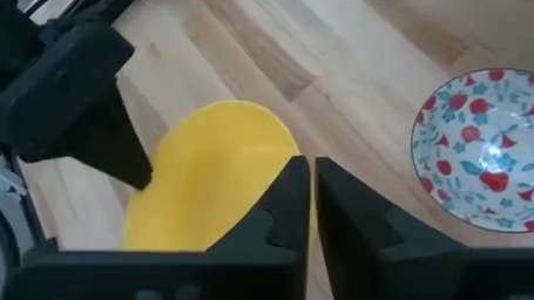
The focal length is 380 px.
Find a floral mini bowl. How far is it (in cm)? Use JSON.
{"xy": [508, 155], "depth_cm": 30.9}
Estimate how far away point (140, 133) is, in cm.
48.0
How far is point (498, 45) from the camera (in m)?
0.342
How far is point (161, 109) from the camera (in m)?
0.476
